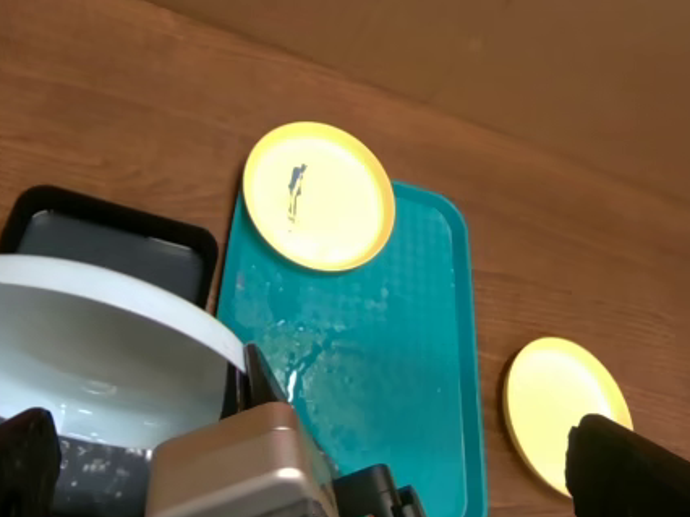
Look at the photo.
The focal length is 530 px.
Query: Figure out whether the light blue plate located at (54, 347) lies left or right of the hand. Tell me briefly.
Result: Left for the light blue plate located at (54, 347).
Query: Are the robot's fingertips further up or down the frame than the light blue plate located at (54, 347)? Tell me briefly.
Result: The robot's fingertips are further down in the frame.
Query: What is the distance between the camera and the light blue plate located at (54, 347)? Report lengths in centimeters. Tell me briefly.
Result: Maybe 26.2 cm.
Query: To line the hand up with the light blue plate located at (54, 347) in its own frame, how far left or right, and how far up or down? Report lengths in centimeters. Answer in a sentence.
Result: You'd move 13.0 cm to the left and 8.6 cm down.
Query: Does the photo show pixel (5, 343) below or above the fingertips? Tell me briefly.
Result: Pixel (5, 343) appears above the fingertips in the photo.
